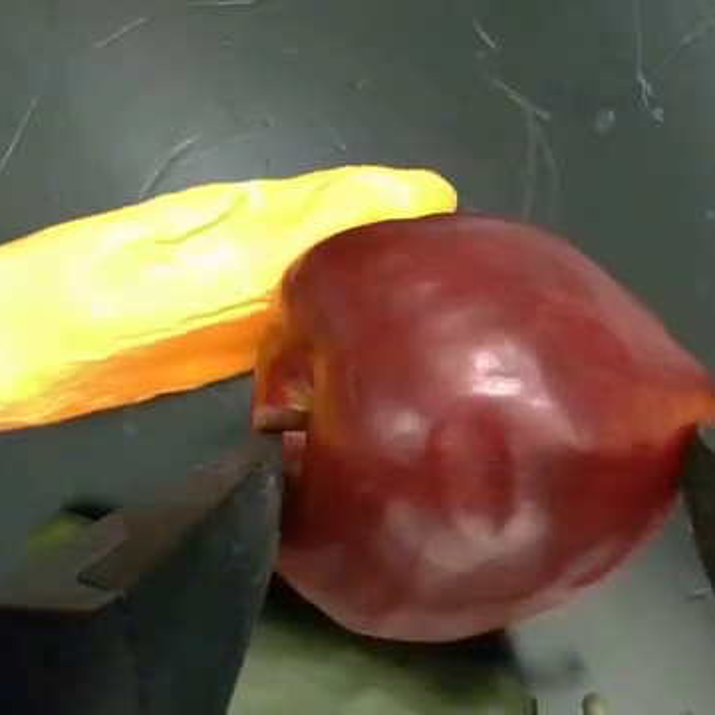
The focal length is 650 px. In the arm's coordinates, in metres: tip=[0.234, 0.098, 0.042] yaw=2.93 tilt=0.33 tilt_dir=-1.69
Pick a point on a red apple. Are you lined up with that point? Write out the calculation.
Red apple: at (481, 429)
Where the gripper would land: (498, 463)
Offset right in the image ~ -0.003 m
Offset up in the image ~ 0.008 m
Image right, in the arm's axes = (cos(yaw), sin(yaw)) = (cos(2.93), sin(2.93)) = (-0.978, 0.210)
Image up, in the arm's axes = (-sin(yaw), cos(yaw)) = (-0.210, -0.978)
Move = offset right * image right + offset up * image up = -0.003 * (-0.978, 0.210) + 0.008 * (-0.210, -0.978) = (0.001, -0.008) m
New position = tip + move = (0.234, 0.098) + (0.001, -0.008) = (0.235, 0.090) m
Length of the move = sqrt(0.001**2 + (-0.008)**2) = 0.008 m
Lined up (within 0.02 m)? 0.008 < 0.02, so yes
